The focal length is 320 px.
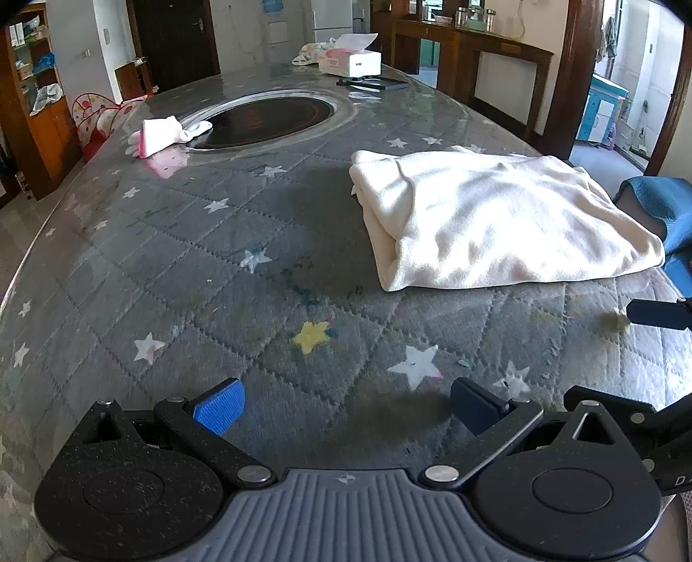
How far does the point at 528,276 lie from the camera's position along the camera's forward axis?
0.605 ft

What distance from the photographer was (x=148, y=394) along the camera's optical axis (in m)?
0.155

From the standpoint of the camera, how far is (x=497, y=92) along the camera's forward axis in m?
1.905

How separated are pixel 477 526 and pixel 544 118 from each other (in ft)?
7.897

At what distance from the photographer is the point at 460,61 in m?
1.281

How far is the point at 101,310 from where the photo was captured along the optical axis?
19.4 cm

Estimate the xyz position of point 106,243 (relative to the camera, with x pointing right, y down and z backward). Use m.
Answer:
(-0.237, -0.059, -0.246)

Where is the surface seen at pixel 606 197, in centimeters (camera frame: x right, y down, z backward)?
(27.2, -11.2, -24.3)

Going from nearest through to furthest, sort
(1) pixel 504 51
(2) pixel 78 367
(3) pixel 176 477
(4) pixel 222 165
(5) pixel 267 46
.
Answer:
(3) pixel 176 477 → (2) pixel 78 367 → (4) pixel 222 165 → (1) pixel 504 51 → (5) pixel 267 46

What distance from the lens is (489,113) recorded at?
2.104 metres

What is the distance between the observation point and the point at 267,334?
0.591 feet

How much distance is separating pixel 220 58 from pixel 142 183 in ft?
14.095

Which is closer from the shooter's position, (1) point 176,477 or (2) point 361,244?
(1) point 176,477

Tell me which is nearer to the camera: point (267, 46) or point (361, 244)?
point (361, 244)

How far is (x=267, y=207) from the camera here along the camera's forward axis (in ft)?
0.840

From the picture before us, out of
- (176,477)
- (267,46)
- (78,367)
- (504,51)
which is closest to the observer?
(176,477)

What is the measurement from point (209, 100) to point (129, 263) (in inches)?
20.40

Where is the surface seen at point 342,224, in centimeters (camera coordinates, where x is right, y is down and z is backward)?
(-0.5, -6.0, -23.9)

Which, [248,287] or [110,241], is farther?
[110,241]

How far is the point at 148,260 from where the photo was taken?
224 mm

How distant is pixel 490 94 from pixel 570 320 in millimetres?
2657

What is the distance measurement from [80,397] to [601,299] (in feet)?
1.240

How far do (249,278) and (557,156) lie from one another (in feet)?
8.043
